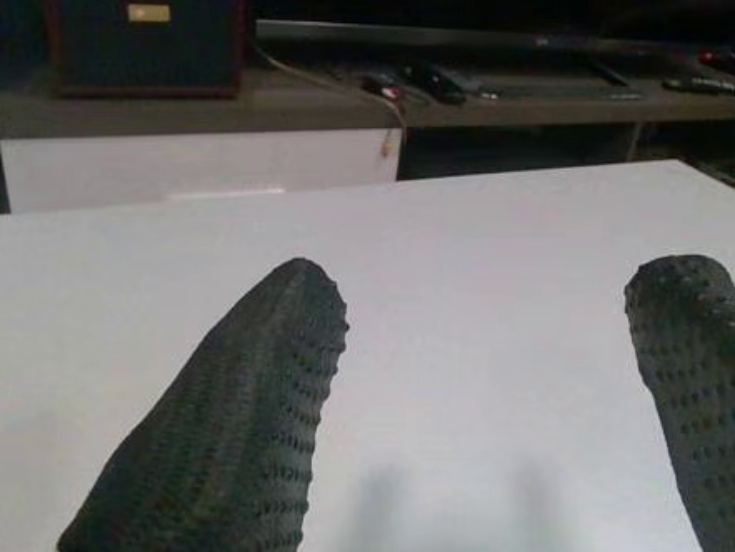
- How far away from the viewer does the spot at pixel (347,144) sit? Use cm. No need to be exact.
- It's roughly 105 cm from the lens.
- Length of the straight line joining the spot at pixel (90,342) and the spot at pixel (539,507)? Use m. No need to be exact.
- I get 0.22 m.
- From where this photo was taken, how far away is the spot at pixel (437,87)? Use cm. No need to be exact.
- It's about 111 cm away.
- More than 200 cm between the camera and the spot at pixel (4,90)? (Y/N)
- N
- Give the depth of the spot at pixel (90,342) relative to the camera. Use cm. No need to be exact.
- Roughly 34 cm from the viewpoint.
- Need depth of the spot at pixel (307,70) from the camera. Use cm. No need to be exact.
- About 112 cm from the camera.
